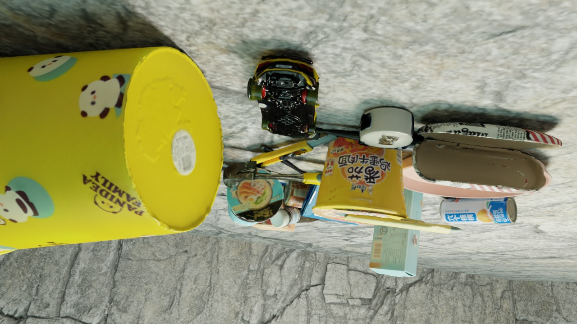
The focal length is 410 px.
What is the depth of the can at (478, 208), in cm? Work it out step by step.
Edges: (439, 211), (517, 210)
True size ≈ 15.6 cm
Apparent size = √((517 − 439)² + (211 − 210)²) = 78 px
Depth = focal length × true size ÷ apparent size = 410 × 15.6 ÷ 78 = 82.0 cm
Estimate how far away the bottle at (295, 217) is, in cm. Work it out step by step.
Edges: (274, 226), (314, 218)
True size ≈ 9.1 cm
Apparent size = √((314 − 274)² + (226 − 218)²) = 41 px
Depth = focal length × true size ÷ apparent size = 410 × 9.1 ÷ 41 = 91.0 cm
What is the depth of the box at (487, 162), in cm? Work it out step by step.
Edges: (418, 129), (560, 146)
True size ≈ 17.1 cm
Apparent size = √((560 − 418)² + (146 − 129)²) = 143 px
Depth = focal length × true size ÷ apparent size = 410 × 17.1 ÷ 143 = 49.0 cm
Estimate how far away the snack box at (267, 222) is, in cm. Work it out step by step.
Edges: (252, 226), (282, 202)
True size ≈ 9.3 cm
Apparent size = √((282 − 252)² + (226 − 202)²) = 38 px
Depth = focal length × true size ÷ apparent size = 410 × 9.3 ÷ 38 = 100.3 cm
